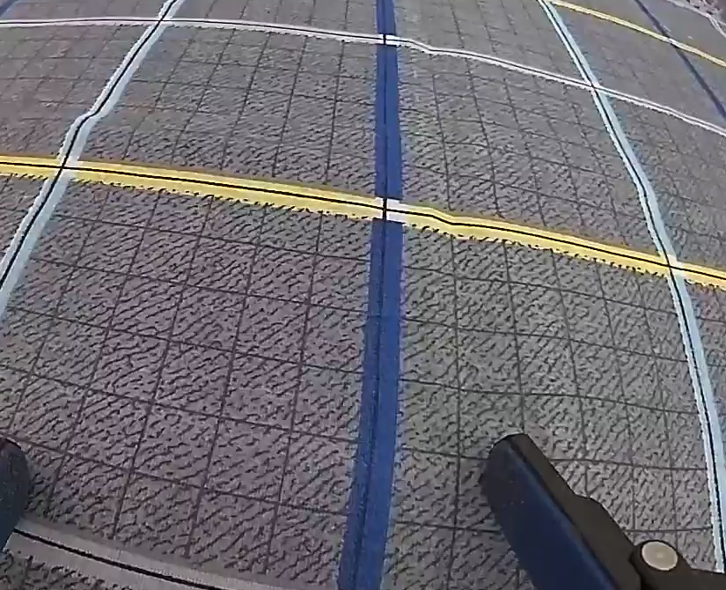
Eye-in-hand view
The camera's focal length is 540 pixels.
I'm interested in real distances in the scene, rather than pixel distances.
The distance separating point column 674, row 342 and point column 648, row 446 is roughly 4 cm.
Of point column 475, row 6 and point column 32, row 567, the camera is closer to point column 32, row 567.
The scene depth at point column 289, row 71 is 20 cm.
Measured from the camera, point column 132, row 47 is 20 cm away.
